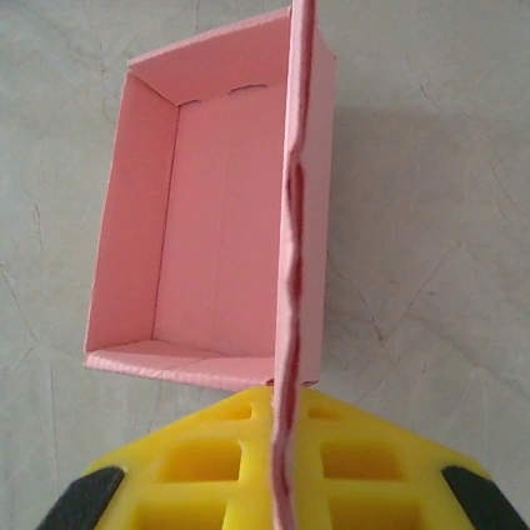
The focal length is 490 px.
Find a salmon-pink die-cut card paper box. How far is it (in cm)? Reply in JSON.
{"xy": [189, 280], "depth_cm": 24.6}
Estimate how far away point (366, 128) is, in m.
0.26
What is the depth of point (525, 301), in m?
0.22
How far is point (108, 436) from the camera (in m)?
0.26
